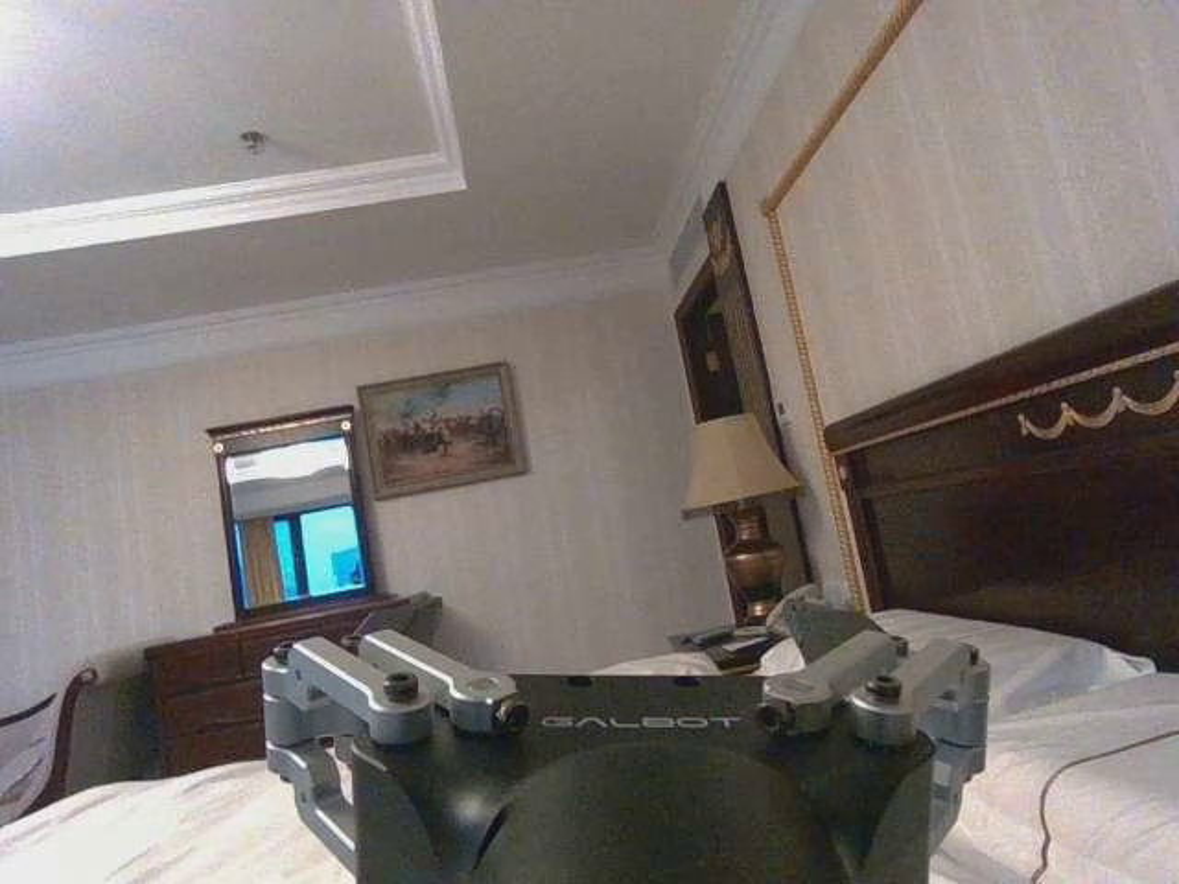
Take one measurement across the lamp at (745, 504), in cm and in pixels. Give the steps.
Real span ≈ 56.5 cm
Edge pixels: (701, 424), (782, 569)
Apparent span = √((782 − 701)² + (569 − 424)²) = 166 px
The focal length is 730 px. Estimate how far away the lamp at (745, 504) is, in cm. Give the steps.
Depth = focal length × real span / apparent span = 730 × 56.5 / 166 = 248.5 cm
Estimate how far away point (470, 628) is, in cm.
361.1
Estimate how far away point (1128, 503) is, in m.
1.116
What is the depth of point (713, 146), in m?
2.789
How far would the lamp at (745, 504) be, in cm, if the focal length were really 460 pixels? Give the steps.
Depth = focal length × real span / apparent span = 460 × 56.5 / 166 = 156.6 cm
